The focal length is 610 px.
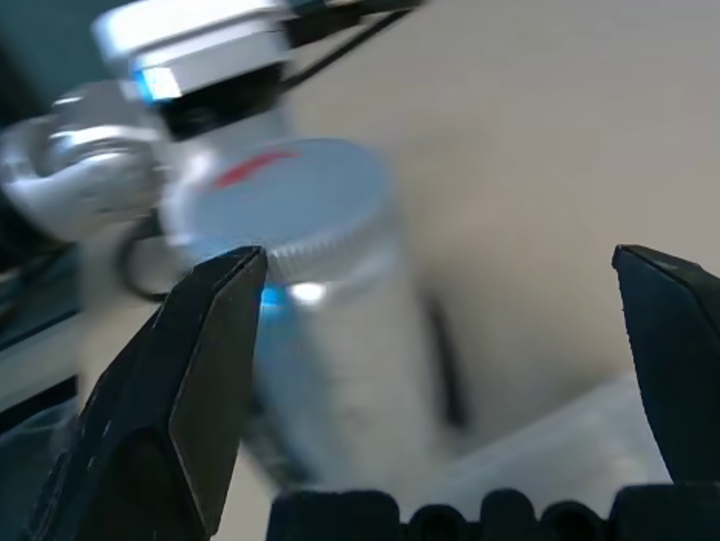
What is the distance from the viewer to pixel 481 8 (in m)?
0.624

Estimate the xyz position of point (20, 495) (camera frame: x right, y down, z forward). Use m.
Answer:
(-0.584, 0.387, 1.097)

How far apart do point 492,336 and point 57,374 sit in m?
1.111

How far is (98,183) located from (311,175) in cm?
15.2

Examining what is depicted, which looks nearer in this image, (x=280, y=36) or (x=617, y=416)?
(x=280, y=36)

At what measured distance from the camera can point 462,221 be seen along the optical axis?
15.42 inches

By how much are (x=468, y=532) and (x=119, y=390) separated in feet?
0.166

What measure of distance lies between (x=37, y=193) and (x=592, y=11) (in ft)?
1.659

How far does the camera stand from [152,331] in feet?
0.310

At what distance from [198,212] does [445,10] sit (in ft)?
1.881

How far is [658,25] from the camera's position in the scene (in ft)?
1.641

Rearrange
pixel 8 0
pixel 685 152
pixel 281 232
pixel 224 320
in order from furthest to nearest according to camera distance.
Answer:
pixel 8 0, pixel 685 152, pixel 281 232, pixel 224 320

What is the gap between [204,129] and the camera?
0.203 meters

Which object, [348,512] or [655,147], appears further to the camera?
[655,147]

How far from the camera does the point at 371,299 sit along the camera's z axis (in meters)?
0.163

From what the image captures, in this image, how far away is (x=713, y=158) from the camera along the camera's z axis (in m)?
0.367

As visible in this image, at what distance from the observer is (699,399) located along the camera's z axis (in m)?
0.089

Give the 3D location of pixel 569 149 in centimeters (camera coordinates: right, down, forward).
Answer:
(14.6, -8.5, 41.3)

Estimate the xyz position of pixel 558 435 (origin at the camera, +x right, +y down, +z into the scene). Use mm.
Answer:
(89, 74, 274)

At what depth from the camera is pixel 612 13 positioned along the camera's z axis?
0.537 m

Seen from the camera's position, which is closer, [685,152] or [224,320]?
[224,320]

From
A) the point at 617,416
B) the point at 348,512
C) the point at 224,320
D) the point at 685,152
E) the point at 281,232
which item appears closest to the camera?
the point at 348,512

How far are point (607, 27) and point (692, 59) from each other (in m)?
0.097
